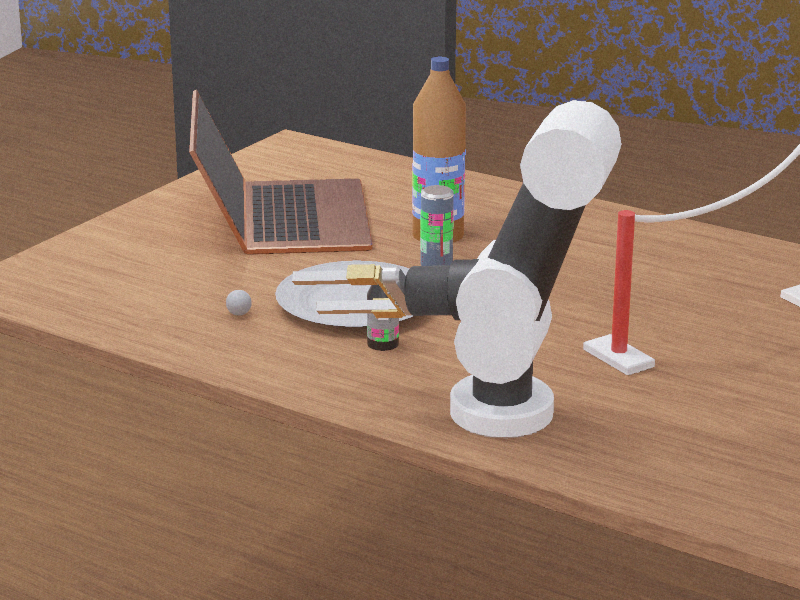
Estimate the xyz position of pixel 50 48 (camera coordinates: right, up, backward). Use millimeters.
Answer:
(-1292, 930, -6870)

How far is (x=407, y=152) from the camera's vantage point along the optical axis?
15.136 ft

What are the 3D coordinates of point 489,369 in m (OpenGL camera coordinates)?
(0.120, -0.093, -2.491)

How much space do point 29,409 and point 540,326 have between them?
206.8cm

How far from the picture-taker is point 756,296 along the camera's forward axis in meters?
2.949

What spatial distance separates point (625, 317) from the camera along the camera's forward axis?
8.869 feet

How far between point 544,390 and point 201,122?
932mm

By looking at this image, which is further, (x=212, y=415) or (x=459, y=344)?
(x=212, y=415)

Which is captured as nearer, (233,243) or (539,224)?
(539,224)

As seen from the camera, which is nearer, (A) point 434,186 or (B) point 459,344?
(B) point 459,344

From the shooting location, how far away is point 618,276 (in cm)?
267.8

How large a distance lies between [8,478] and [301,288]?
1307 millimetres

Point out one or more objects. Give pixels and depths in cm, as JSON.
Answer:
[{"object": "bottle", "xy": [439, 143], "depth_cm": 306.9}, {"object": "can", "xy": [436, 226], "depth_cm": 300.0}]

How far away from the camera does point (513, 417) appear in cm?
250.6

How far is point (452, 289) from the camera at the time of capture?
2.483 metres

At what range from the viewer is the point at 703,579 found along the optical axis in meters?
3.632

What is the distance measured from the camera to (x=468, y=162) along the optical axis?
5783 mm

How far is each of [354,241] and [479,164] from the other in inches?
105.64
